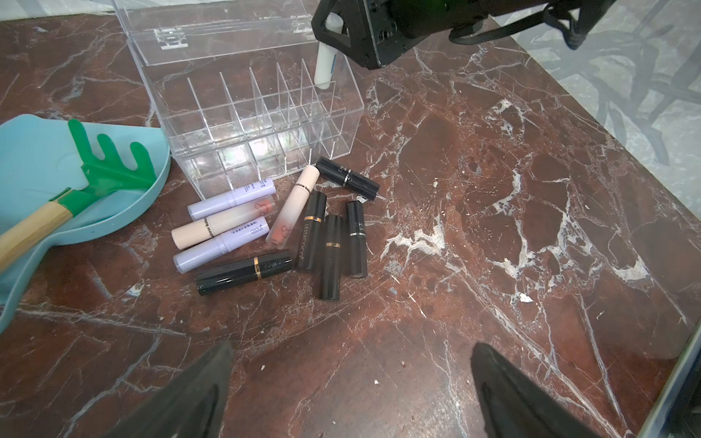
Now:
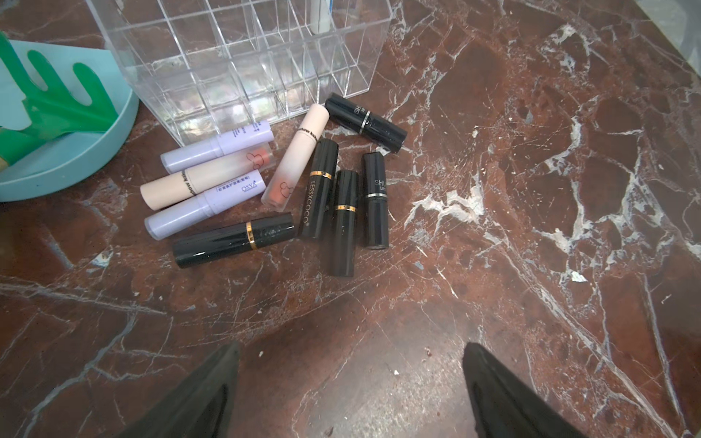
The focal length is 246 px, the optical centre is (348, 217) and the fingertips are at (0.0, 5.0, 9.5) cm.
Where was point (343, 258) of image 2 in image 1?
[331, 285]
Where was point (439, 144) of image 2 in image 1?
[406, 193]
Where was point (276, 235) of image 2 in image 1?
[277, 267]
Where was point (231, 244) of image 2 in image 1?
[240, 275]
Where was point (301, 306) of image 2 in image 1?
[296, 326]
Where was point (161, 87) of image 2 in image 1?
[191, 154]
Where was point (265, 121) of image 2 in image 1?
[269, 178]
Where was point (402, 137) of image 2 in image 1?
[376, 188]
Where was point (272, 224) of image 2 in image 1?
[274, 258]
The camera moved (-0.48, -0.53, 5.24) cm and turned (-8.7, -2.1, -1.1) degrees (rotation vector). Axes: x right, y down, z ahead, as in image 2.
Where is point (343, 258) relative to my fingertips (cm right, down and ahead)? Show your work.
Match in image 1: (331, 285)
Lens distortion: small, but non-square pixels can throw off triangulation
Depth by eye ≈ 18.0 cm
Right of the camera ≈ -0.4 cm
Down from the camera ≈ 2.8 cm
Offset = (right, down, depth) − fingertips = (-0.4, 2.8, 18.0) − (0.0, 5.0, 9.5) = (-0.4, -2.2, 8.5) cm
Between the fingers? no
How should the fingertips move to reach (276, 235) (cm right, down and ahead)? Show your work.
Match in image 1: (277, 267)
Lens distortion: small
Without the rotation = (277, 267) rotated by (8.7, 2.1, 1.1) degrees = (287, 227)
Shift in x = 287 − 276 = 11 px
Pixels from centre = 287 − 348 = -61 px
Depth = (focal length × move right − pixels from centre × move ahead) / shift = (246 × (-0.48) − (-61) × 5.24) / 11 = (-118.08 − (-319.64)) / 11 = 201.56 / 11 = 18.3 cm
Right of the camera = (x − centre x) × depth / focal length = (276 − 348) × 18.3 / 246 = -5.4 cm
Down from the camera = (y − centre y) × depth / focal length = (235 − 217) × 18.3 / 246 = 1.3 cm
Offset = (right, down, depth) − fingertips = (-5.4, 1.3, 18.3) − (0.0, 5.0, 9.5) = (-5.4, -3.7, 8.8) cm
Between the fingers? no
